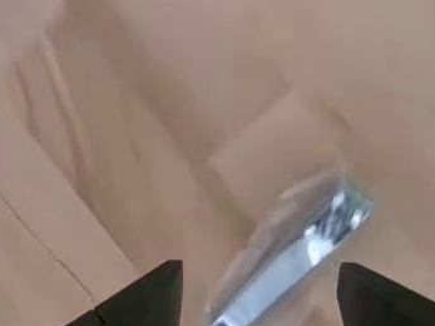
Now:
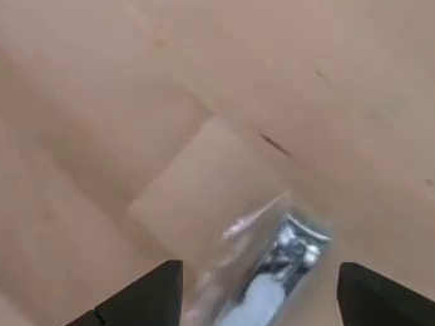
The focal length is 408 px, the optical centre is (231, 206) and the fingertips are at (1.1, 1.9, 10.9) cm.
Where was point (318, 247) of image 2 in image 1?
[363, 212]
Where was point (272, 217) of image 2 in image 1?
[326, 183]
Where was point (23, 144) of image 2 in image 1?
[126, 93]
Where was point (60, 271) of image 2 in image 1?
[145, 206]
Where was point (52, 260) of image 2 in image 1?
[139, 195]
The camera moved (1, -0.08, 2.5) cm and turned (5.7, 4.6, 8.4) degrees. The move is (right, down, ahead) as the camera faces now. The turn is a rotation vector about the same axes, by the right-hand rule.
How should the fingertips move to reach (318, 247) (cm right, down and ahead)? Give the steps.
In image 1: (363, 212)
Lens distortion: small
With the camera's turn undone = (363, 212) rotated by (-5.7, -4.6, -8.4) degrees = (331, 235)
Parallax in x = 331 − 318 = 13 px
Pixels from centre = 331 − 231 = 100 px
Depth = (focal length × move right − pixels from centre × move ahead) ÷ parallax = (408 × 1 − 100 × 2.5) ÷ 13 = (408 − 250) ÷ 13 = 158 ÷ 13 = 12.2 cm
Right of the camera = (x − centre x) × depth ÷ focal length = (318 − 231) × 12.2 ÷ 408 = 2.6 cm
Down from the camera = (y − centre y) × depth ÷ focal length = (247 − 206) × 12.2 ÷ 408 = 1.2 cm
Offset = (right, down, depth) − fingertips = (2.6, 1.2, 12.2) − (1.1, 1.9, 10.9) = (1.5, -0.7, 1.3) cm
Between the fingers? maybe
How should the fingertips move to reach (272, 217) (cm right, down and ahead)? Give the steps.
In image 1: (326, 183)
Lens distortion: small
With the camera's turn undone = (326, 183) rotated by (-5.7, -4.6, -8.4) degrees = (291, 213)
Parallax in x = 291 − 272 = 19 px
Pixels from centre = 291 − 231 = 60 px
Depth = (focal length × move right − pixels from centre × move ahead) ÷ parallax = (408 × 1 − 60 × 2.5) ÷ 19 = (408 − 150) ÷ 19 = 258 ÷ 19 = 13.6 cm
Right of the camera = (x − centre x) × depth ÷ focal length = (272 − 231) × 13.6 ÷ 408 = 1.4 cm
Down from the camera = (y − centre y) × depth ÷ focal length = (217 − 206) × 13.6 ÷ 408 = 0.4 cm
Offset = (right, down, depth) − fingertips = (1.4, 0.4, 13.6) − (1.1, 1.9, 10.9) = (0.3, -1.5, 2.7) cm
Between the fingers? no
